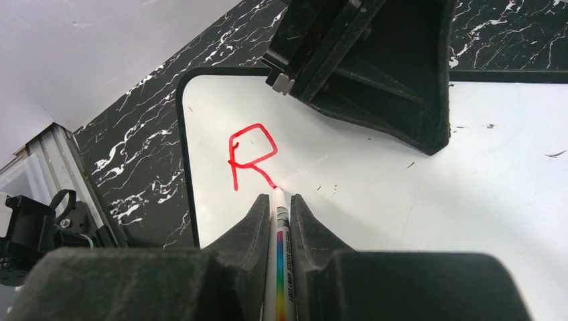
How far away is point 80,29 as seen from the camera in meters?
0.51

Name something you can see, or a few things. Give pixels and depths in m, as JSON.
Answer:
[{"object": "board", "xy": [415, 187], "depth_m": 0.159}, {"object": "white marker", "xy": [277, 261], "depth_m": 0.099}]

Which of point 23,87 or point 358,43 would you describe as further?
point 23,87

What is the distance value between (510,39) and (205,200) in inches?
18.69

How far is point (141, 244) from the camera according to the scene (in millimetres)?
410

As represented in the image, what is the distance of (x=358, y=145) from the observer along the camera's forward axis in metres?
0.17

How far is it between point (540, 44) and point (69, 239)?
691mm

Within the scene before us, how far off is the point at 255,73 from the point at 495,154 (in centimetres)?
13.6

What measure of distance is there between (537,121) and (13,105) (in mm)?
727

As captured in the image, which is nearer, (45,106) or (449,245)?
(449,245)

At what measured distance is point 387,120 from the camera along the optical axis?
0.14m

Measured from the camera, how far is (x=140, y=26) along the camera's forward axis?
567 mm

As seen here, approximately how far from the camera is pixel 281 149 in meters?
0.18

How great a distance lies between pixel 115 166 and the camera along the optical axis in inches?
19.41

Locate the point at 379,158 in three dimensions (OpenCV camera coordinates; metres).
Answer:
(0.054, -0.003, 0.164)

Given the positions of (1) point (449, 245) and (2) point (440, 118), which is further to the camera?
(1) point (449, 245)

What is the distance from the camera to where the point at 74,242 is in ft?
1.26

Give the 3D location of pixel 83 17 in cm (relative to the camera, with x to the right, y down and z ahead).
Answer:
(-35.3, -25.8, 50.3)
